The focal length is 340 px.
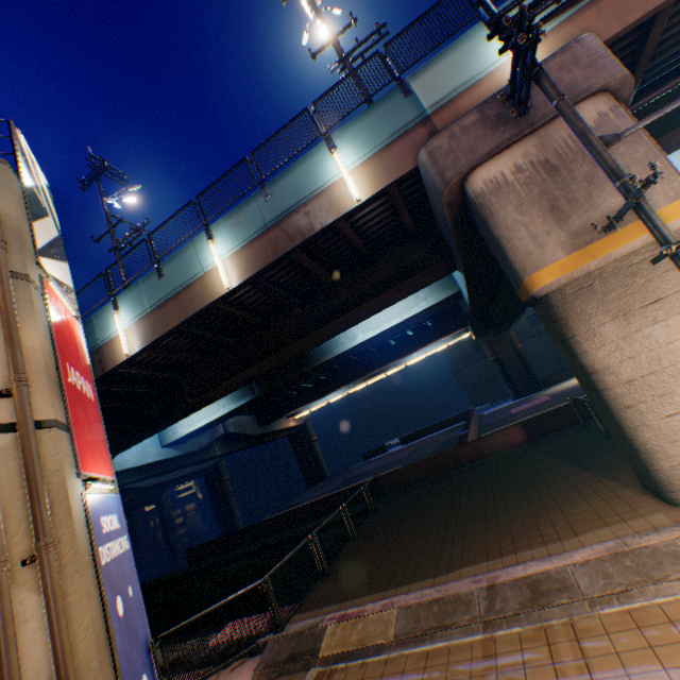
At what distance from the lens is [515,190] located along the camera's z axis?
752cm

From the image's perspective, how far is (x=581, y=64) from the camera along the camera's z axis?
7.21 meters

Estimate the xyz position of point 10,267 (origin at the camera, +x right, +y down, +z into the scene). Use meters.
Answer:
(-5.95, -1.31, 6.13)

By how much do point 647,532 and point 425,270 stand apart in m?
9.16

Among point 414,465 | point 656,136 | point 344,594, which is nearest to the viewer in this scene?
point 344,594

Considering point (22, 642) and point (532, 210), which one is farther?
point (532, 210)

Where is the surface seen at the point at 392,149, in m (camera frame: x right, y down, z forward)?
(1.48, -5.36, 9.56)

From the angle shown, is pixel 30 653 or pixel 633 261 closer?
pixel 30 653

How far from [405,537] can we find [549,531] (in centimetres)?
447

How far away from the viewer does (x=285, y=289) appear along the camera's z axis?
13.2m

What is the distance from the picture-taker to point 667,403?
20.4 feet

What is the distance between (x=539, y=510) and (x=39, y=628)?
959 cm

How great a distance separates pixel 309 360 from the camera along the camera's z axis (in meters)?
19.8

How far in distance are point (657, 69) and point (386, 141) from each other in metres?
7.97

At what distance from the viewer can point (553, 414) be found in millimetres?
14719

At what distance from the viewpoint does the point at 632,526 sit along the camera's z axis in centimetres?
605

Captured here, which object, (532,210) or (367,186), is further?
(367,186)

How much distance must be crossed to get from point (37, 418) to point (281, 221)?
7828 millimetres

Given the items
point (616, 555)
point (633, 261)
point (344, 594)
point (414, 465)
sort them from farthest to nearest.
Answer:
point (414, 465)
point (344, 594)
point (633, 261)
point (616, 555)

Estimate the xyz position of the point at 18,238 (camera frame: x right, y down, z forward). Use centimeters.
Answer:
(-649, -205, 686)

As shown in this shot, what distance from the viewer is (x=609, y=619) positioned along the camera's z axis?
459 cm

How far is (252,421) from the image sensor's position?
33125 millimetres

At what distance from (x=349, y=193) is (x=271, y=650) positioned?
1134cm
